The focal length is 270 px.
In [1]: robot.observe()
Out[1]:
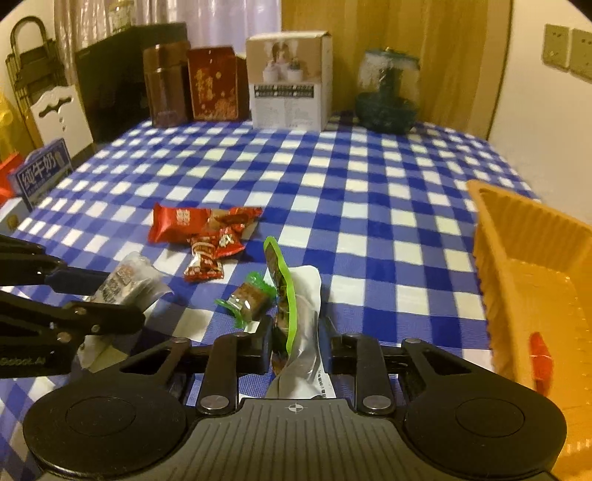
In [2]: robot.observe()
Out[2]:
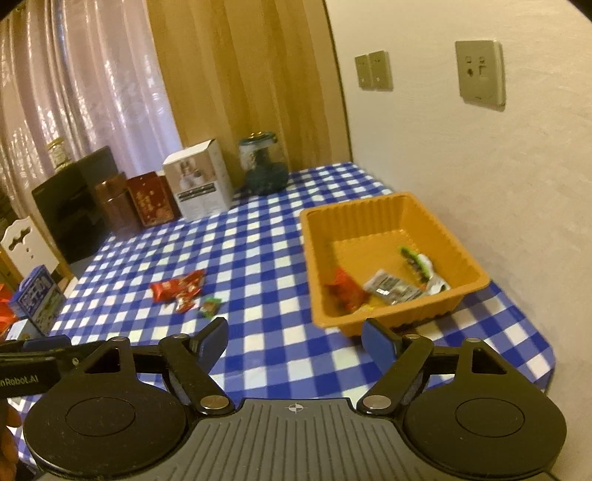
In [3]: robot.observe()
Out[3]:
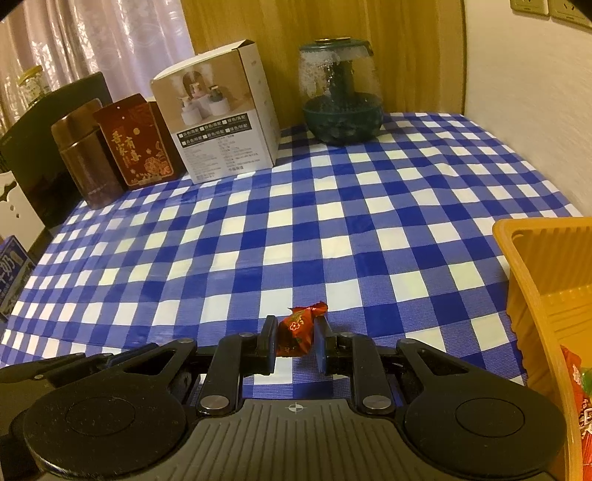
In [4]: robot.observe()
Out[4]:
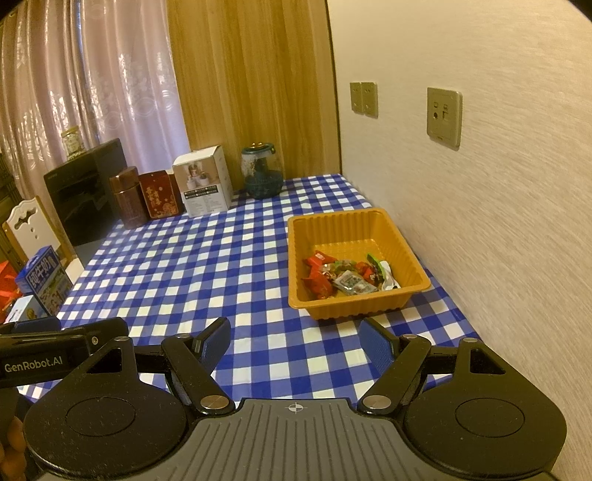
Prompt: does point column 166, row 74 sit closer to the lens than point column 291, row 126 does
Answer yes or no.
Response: No

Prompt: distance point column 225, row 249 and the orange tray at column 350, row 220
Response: 295 mm

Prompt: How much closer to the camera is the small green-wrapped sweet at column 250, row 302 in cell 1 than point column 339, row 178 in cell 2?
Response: 552 mm

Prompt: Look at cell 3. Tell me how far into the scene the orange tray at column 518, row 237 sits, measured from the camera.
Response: 142 mm

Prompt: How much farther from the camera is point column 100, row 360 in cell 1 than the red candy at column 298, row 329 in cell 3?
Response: 23 mm

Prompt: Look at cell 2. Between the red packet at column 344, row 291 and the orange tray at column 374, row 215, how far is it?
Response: 196 mm

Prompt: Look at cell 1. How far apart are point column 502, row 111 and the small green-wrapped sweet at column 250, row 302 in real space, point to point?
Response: 655 mm

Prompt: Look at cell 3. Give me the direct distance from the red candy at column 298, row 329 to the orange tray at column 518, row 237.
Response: 158 mm

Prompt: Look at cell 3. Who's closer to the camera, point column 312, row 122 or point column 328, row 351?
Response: Point column 328, row 351

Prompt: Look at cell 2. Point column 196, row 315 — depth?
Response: 417 mm

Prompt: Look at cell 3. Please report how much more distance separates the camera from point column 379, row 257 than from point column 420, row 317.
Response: 48 mm

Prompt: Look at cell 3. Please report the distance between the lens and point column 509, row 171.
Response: 288 mm

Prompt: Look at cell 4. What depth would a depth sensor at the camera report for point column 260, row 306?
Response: 474 mm

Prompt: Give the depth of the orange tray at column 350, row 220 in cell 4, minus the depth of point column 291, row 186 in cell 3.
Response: 249 mm

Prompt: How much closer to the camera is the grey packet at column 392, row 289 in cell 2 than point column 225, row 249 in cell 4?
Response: 297 mm

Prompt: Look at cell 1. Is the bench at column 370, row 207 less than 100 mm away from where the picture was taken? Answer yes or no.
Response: No

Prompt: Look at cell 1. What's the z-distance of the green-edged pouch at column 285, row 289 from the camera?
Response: 137 mm

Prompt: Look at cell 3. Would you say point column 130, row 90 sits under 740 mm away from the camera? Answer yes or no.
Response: No

